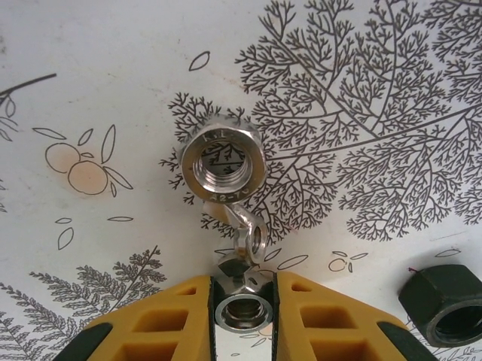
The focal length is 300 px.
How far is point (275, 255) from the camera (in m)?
0.090
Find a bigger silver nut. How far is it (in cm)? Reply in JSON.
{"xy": [222, 164], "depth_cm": 7.6}
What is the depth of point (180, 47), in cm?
6.3
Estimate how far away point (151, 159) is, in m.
0.074
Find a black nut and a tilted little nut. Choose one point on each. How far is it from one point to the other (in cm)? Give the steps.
Black nut: pixel (444, 301), depth: about 8.5 cm
Tilted little nut: pixel (252, 237), depth: about 8.1 cm
Offset in the image plane: about 5.9 cm
Depth offset = 8.5 - 8.1 = 0.4 cm
Total distance = sqrt(offset in the image plane^2 + depth offset^2) = sqrt(5.9^2 + 0.4^2) = 5.9 cm
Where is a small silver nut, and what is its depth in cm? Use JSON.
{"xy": [242, 310], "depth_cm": 9.4}
